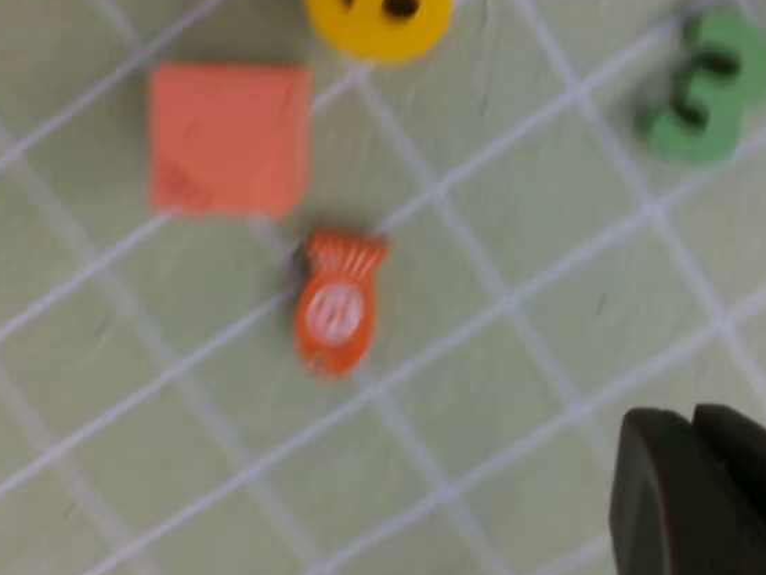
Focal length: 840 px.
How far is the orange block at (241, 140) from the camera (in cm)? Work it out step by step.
True size ~ 4.2 cm
Edges: (151, 138), (307, 142)
Apparent size = sqrt((307 - 151)**2 + (142 - 138)**2) = 156 px
Depth = focal length * true size / apparent size = 840 * 4.2 / 156 = 22.6 cm
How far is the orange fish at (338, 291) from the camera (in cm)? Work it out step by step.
True size ~ 4.2 cm
Edges: (324, 376), (349, 235)
Apparent size = sqrt((349 - 324)**2 + (376 - 235)**2) = 143 px
Depth = focal length * true size / apparent size = 840 * 4.2 / 143 = 24.7 cm
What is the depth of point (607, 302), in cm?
25.2
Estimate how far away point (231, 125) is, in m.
0.21
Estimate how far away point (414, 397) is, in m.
0.26
